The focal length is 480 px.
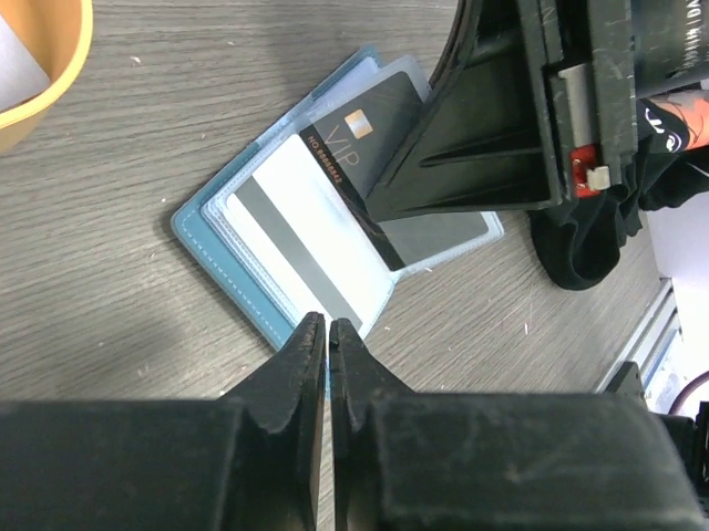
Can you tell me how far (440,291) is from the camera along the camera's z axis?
0.957 ft

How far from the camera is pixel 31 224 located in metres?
0.145

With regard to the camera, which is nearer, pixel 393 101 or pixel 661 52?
pixel 661 52

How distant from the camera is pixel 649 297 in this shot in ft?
1.917

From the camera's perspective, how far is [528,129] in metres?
0.176

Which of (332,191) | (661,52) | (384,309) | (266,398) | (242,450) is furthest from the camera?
(384,309)

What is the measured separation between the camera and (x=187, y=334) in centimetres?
17.8

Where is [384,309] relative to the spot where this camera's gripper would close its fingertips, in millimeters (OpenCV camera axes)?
(25, 4, 107)

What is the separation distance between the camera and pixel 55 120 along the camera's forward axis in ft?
0.499

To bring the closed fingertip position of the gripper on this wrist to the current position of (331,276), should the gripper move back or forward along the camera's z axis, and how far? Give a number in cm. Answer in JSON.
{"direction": "forward", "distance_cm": 6.3}

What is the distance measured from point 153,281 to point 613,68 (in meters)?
0.165

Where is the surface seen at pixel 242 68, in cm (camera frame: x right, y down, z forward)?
(-4.9, -8.6, 20.5)

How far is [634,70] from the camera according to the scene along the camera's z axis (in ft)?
0.510

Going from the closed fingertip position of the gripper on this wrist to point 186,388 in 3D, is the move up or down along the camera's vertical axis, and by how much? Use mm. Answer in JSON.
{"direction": "down", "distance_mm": 27}

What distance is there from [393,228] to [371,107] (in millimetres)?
59

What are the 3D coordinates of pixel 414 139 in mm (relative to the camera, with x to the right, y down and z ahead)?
(23, -49, 187)

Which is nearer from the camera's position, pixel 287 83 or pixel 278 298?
pixel 278 298

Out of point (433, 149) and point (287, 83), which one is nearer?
point (433, 149)

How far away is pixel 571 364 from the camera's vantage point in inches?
16.28

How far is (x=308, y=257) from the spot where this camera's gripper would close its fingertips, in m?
0.059

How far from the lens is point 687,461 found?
0.371m

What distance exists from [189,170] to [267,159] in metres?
0.031

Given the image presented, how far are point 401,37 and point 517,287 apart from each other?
0.632 ft

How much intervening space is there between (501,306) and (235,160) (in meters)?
0.222

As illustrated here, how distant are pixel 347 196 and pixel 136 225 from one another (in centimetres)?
9.4

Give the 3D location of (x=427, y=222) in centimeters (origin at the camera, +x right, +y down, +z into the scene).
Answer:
(3.4, -2.0, 23.0)

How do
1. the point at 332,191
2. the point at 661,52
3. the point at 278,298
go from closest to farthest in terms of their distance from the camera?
the point at 661,52, the point at 278,298, the point at 332,191
